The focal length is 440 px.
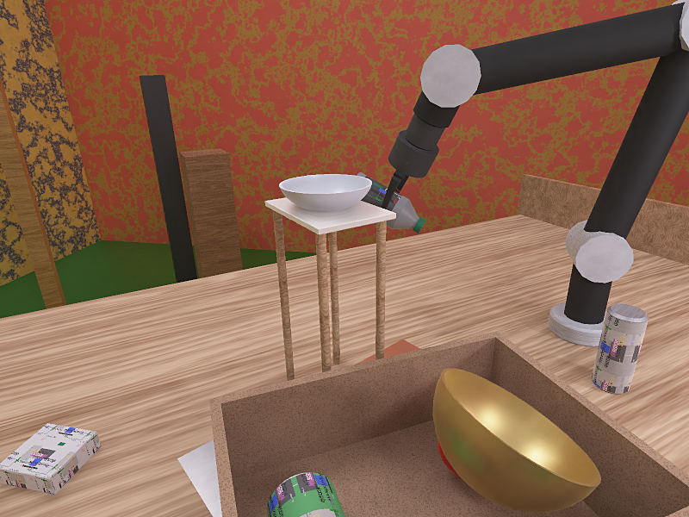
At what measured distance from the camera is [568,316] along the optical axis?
2.702 feet

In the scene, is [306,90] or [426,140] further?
[306,90]

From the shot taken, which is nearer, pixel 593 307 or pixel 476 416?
pixel 476 416

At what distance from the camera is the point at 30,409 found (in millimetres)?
671

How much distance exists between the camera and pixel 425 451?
57.5 centimetres

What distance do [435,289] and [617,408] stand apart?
452 millimetres

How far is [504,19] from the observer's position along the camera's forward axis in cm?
239.6

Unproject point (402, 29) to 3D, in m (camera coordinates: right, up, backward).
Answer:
(0.336, 1.322, -2.520)

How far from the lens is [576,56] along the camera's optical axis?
2.083 ft

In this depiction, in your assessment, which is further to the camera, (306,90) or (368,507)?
(306,90)

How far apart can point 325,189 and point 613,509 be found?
0.50 m

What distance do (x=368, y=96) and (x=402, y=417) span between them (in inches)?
95.33

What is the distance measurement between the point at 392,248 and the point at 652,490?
92.3cm

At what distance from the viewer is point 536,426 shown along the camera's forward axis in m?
0.49

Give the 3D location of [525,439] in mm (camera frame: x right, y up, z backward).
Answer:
(202, -201, -486)

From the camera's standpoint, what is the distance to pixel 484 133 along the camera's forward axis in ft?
8.63

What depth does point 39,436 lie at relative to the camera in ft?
1.91
